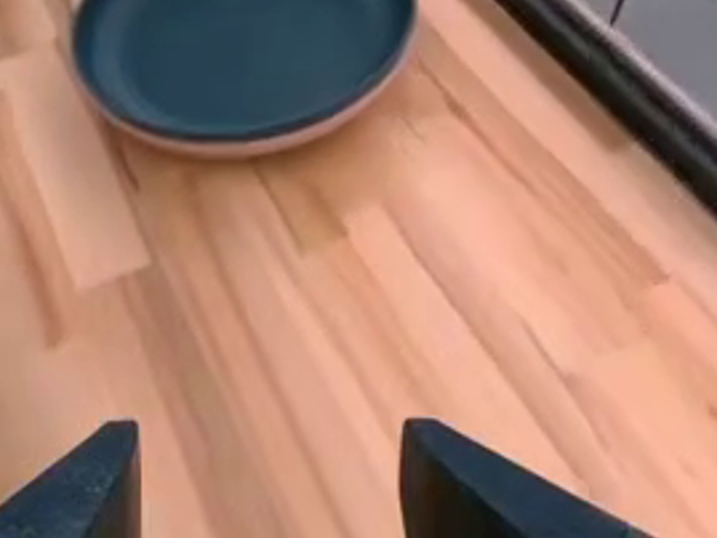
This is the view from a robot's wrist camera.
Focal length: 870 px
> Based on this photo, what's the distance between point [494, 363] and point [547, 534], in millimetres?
Roughly 328 mm.
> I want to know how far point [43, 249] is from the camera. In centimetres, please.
The depth is 44.4 cm.
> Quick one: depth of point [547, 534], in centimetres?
The camera is 7.7 cm from point [547, 534].
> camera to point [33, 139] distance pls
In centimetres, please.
49.4 cm or so.
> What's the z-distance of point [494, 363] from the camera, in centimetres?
I'd say 40.1 cm.
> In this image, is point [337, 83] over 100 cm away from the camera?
no
